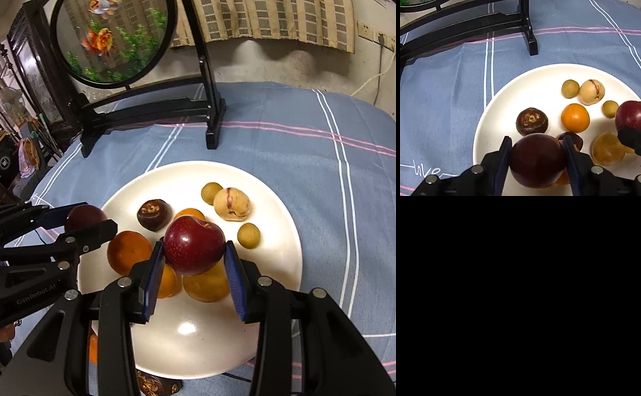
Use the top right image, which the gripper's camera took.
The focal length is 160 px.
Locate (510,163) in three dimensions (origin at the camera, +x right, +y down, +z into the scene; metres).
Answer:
(-0.007, 0.043, 0.098)

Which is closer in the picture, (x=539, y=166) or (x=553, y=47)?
(x=539, y=166)

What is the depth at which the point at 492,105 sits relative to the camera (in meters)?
0.206

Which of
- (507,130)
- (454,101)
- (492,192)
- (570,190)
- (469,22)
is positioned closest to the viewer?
(492,192)

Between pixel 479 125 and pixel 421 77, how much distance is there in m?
0.212

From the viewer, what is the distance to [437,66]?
0.304m

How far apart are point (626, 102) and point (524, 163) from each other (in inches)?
4.14

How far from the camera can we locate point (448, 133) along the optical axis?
223 mm

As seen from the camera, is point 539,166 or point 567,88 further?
point 567,88

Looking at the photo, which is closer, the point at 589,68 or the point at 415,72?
the point at 589,68

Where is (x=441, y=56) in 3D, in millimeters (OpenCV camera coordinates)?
(-183, -94, 321)

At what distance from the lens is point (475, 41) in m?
0.335

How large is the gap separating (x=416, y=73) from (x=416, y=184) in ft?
0.771

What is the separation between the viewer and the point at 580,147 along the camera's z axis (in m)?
0.171

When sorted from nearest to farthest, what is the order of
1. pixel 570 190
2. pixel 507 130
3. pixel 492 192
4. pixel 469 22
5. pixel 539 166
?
pixel 492 192 → pixel 539 166 → pixel 570 190 → pixel 507 130 → pixel 469 22

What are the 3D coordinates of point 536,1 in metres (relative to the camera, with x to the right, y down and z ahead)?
(0.042, -0.282, 0.401)

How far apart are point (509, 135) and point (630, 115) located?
14.8 cm

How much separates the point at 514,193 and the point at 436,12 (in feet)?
1.085

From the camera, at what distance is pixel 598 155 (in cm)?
16.5

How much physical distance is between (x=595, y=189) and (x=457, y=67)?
0.991 feet

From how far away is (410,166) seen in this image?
195 mm

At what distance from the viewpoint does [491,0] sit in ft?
0.840

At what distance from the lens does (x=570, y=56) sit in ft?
0.932
